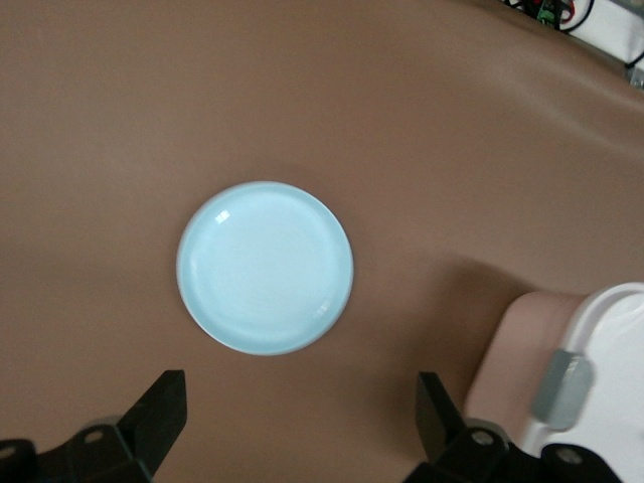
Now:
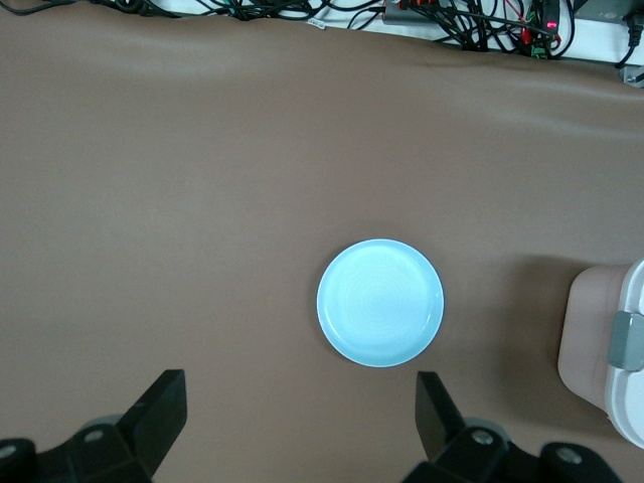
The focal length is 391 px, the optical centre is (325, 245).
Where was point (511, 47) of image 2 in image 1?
[516, 2]
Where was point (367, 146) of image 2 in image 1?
[307, 64]
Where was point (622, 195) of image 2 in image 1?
[591, 217]
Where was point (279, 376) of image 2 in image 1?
[107, 334]
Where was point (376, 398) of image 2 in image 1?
[233, 392]
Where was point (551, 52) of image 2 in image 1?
[560, 24]
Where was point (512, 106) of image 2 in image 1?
[499, 72]
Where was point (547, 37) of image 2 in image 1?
[562, 3]
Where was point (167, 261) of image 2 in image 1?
out of view
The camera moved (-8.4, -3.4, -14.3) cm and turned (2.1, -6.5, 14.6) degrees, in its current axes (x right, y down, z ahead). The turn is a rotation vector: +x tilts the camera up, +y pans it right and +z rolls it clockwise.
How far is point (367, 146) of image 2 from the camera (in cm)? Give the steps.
Match in image 1: (307, 64)
Lens distortion: small
Corrected for the turn = (307, 64) rotated by (-2.1, 6.5, -14.6) degrees = (308, 86)
Parallax in y = 86 - 146 = -60 px
Pixels from centre = 86 - 245 = -159 px
Depth = (focal length * move down - pixels from centre * move ahead) / parallax = (391 * (-3.4) - (-159) * (-14.3)) / (-60) = (-1329.4 - 2273.7) / (-60) = -3603.1 / (-60) = 60.1 cm
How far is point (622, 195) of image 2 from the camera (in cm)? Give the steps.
Match in image 1: (591, 217)
Lens distortion: small
Corrected for the turn = (591, 217) rotated by (-2.1, 6.5, -14.6) degrees = (644, 152)
Parallax in y = 152 - 195 = -43 px
Pixels from centre = 152 - 245 = -93 px
Depth = (focal length * move down - pixels from centre * move ahead) / parallax = (391 * (-3.4) - (-93) * (-14.3)) / (-43) = (-1329.4 - 1329.9) / (-43) = -2659.3 / (-43) = 61.8 cm
